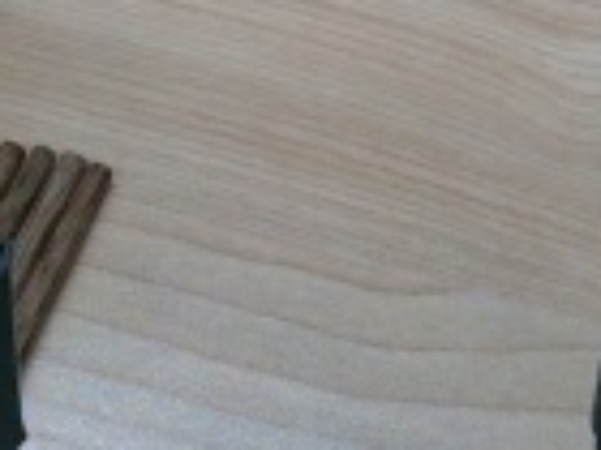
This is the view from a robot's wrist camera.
**Question:** What is the Euclidean distance between the spare chopsticks at column 40, row 220 and the spot at column 105, row 417? Report lengths in cm. No need to be exact. Return JSON.
**Answer:** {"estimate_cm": 4}

**Question:** camera distance: the spot at column 341, row 319 less than the spot at column 598, row 135? Return JSON.
**Answer:** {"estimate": true}

**Question:** So how far away from us is the spot at column 302, row 147 in this picture? Report lengths in cm. No need to be exact. Return JSON.
**Answer:** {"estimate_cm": 17}

**Question:** how far away is the spare chopsticks at column 40, row 220 from the camera in this shot
Report lengths in cm. No need to be exact. Return JSON.
**Answer:** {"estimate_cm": 15}

